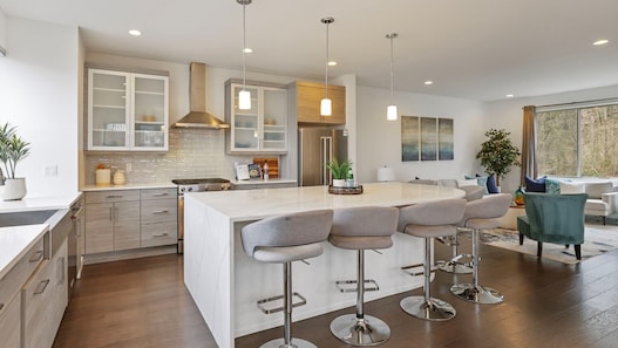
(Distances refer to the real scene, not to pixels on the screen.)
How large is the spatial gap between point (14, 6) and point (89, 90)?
124 centimetres

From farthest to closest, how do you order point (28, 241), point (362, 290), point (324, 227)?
point (362, 290), point (324, 227), point (28, 241)

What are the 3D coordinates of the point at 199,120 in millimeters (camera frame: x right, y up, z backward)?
(-1522, 753, -4718)

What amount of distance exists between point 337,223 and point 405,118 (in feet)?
19.1

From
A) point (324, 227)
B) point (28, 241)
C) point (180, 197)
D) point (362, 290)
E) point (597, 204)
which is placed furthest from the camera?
point (597, 204)

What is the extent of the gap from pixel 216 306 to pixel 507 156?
7.88 meters

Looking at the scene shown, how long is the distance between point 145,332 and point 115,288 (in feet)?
3.38

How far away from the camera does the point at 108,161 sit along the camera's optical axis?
181 inches

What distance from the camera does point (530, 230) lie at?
4526mm

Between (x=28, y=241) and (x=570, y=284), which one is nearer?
(x=28, y=241)

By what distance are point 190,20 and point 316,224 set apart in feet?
8.66

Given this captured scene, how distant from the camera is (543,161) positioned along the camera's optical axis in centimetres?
809

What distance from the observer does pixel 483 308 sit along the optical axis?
2939 mm

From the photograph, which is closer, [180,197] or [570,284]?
[570,284]

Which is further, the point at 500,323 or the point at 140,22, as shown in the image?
the point at 140,22

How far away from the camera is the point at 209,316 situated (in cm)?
251

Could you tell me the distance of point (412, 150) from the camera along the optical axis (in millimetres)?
7680

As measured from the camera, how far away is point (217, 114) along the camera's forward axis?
5.24 metres

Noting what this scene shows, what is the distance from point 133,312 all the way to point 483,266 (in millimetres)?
3643

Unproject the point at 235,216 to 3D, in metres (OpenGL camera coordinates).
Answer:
(-0.44, -0.25, -2.05)

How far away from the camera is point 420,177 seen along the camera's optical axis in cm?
791

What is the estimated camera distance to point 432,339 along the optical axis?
2.46m

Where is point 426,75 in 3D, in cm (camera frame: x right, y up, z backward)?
(203, 172, -602)
